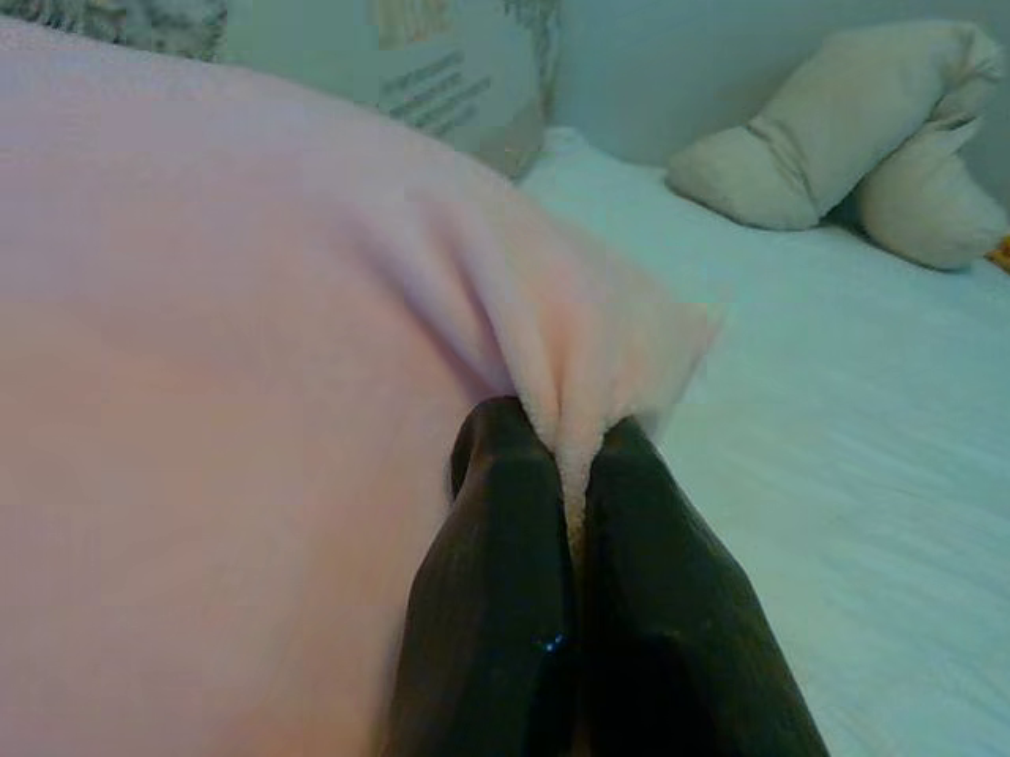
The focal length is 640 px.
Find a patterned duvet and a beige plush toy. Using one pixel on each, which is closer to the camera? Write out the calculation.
Patterned duvet: at (458, 71), depth ≈ 68.4 cm
Beige plush toy: at (837, 144), depth ≈ 82.4 cm
Depths: 68.4 < 82.4
Answer: patterned duvet
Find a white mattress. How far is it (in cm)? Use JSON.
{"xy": [821, 473], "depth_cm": 47.0}
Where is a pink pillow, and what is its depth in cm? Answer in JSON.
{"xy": [221, 396], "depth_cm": 10.1}
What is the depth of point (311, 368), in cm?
10.5
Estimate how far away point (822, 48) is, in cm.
84.5
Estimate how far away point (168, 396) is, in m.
0.099
